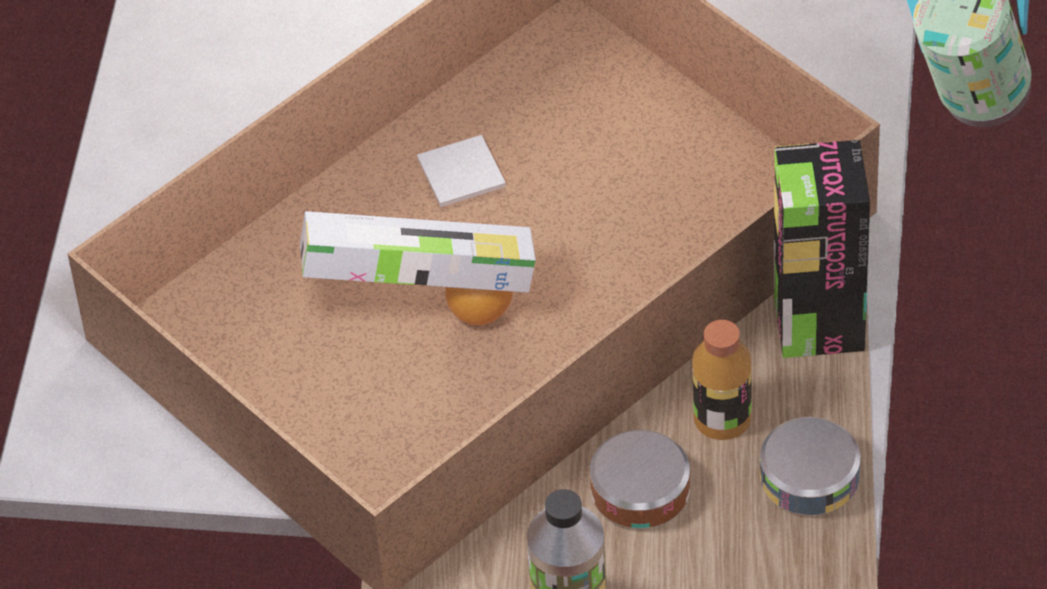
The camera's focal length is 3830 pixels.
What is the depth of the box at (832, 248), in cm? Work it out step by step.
Physical size: about 8.1 cm
Endpoints: (774, 248), (868, 248)
Apparent size = 868 - 774 = 94 px
Depth = focal length * physical size / apparent size = 3830 * 8.1 / 94 = 330.0 cm
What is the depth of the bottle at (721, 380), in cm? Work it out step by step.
Physical size: about 5.0 cm
Endpoints: (692, 380), (751, 380)
Apparent size = 751 - 692 = 59 px
Depth = focal length * physical size / apparent size = 3830 * 5.0 / 59 = 324.6 cm
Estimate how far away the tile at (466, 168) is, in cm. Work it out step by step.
Physical size: about 6.4 cm
Endpoints: (428, 181), (494, 160)
Apparent size = sqrt((494 - 428)^2 + (181 - 160)^2) = 69 px
Depth = focal length * physical size / apparent size = 3830 * 6.4 / 69 = 355.2 cm
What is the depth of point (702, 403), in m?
3.28
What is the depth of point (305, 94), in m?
3.44
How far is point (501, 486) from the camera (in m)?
3.25
